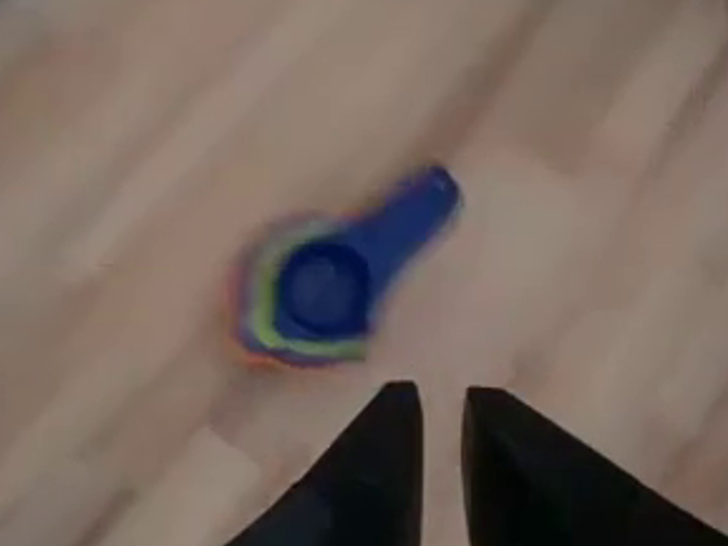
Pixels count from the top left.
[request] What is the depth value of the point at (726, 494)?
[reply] 21 in
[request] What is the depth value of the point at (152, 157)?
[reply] 19 in
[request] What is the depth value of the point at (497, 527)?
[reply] 3 in
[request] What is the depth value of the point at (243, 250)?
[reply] 19 in
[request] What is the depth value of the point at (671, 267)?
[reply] 22 in
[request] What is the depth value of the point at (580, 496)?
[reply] 3 in
